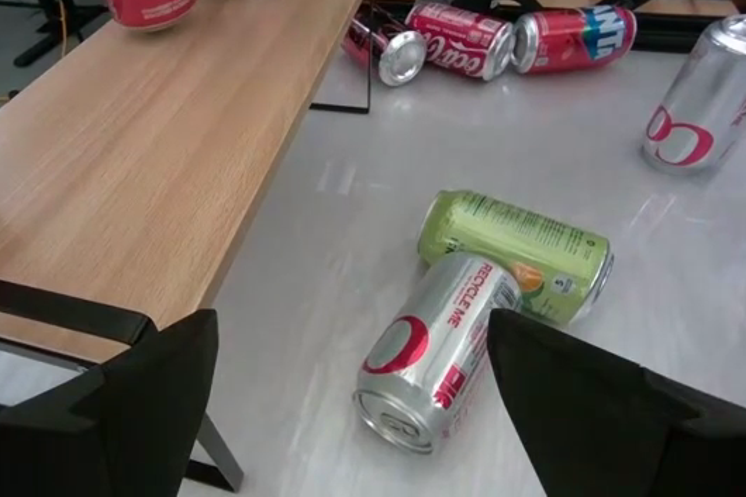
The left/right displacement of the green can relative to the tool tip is 13.2 cm right.
